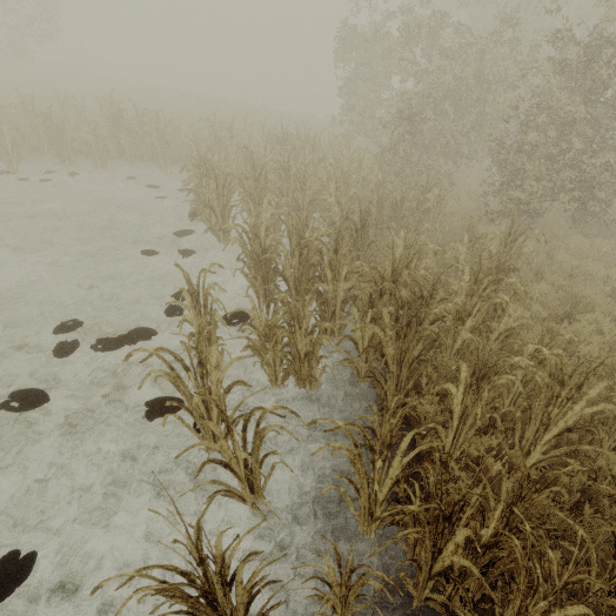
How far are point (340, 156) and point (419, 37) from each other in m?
4.50

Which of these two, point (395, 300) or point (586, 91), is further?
point (586, 91)

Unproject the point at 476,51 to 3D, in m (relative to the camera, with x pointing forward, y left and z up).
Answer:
(10.90, -4.98, 7.55)

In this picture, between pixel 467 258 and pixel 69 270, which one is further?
pixel 69 270

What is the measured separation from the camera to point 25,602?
11.5ft

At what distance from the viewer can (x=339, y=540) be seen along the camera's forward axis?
376cm

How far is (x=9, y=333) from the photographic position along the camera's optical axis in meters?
6.52

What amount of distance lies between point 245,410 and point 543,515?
3.74 metres

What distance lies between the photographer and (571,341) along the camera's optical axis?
6.11 metres

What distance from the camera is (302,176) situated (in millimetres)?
9602

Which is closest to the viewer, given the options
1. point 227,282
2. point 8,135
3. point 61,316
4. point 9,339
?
point 9,339

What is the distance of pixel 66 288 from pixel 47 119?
869 centimetres

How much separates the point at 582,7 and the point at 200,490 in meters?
25.1

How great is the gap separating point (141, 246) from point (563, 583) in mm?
9551

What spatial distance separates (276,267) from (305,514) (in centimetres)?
424

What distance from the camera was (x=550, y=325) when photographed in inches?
267

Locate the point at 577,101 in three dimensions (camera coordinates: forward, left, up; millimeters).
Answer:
(8033, -5973, 4558)

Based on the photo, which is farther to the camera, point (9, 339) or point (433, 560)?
point (9, 339)

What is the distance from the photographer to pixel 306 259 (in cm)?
603

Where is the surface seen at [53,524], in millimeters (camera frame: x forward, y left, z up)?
(4061, 2643, -2266)

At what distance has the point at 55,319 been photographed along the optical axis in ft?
22.6

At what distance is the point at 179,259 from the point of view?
29.2 feet

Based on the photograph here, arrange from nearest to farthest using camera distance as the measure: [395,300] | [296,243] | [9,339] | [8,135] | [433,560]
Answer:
[433,560], [395,300], [296,243], [9,339], [8,135]
